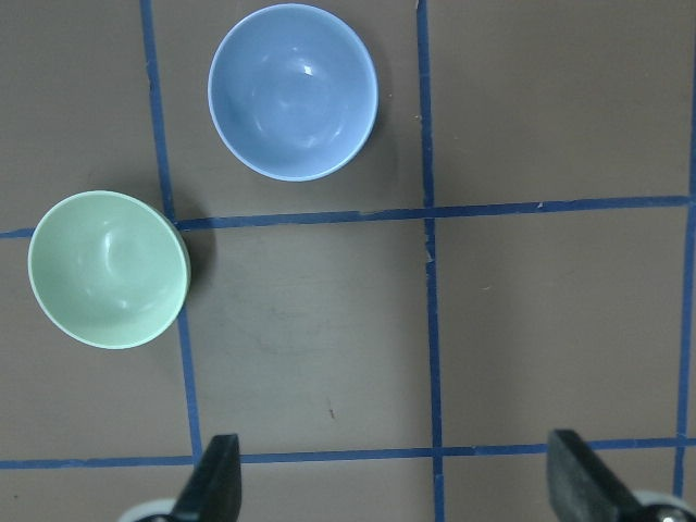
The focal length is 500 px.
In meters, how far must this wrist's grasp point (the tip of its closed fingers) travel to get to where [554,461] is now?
0.05

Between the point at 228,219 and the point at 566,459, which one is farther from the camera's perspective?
the point at 228,219

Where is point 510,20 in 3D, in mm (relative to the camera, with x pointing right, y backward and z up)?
(139, -437, 211)

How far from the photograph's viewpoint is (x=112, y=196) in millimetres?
417

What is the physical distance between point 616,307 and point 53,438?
0.57m

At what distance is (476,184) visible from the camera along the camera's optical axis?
460mm

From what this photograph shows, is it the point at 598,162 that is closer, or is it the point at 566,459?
the point at 566,459

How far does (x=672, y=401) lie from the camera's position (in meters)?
0.49

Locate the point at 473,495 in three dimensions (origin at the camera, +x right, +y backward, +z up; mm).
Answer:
(124, -510, -235)

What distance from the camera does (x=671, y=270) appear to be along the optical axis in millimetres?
468

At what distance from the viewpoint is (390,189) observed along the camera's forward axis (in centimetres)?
46.3

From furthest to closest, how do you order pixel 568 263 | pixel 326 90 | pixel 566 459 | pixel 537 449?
pixel 537 449 > pixel 568 263 > pixel 326 90 > pixel 566 459

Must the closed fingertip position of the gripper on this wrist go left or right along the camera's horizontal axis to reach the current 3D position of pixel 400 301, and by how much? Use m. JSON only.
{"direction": "right", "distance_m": 0.035}

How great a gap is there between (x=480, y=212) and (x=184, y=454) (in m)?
0.38

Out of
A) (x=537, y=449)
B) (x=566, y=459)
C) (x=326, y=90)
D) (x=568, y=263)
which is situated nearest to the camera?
(x=566, y=459)

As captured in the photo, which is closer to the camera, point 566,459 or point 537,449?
point 566,459

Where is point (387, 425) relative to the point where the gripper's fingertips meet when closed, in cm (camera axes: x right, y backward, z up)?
(2.4, -33.9, -10.4)

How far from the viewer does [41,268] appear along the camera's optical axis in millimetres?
433

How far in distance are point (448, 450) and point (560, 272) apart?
0.21 metres

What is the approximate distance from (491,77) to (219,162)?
0.26m

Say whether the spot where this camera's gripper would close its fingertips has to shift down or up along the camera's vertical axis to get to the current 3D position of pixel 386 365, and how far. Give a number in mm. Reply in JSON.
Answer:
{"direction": "down", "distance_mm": 43}

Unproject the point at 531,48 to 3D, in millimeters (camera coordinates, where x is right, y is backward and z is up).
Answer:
(158, -440, 188)

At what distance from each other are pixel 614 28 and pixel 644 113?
0.256ft

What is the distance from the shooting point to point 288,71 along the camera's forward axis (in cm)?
43.7

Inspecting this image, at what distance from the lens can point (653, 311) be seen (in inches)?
18.69

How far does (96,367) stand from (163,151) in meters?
0.22

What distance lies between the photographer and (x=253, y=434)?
50.4 centimetres
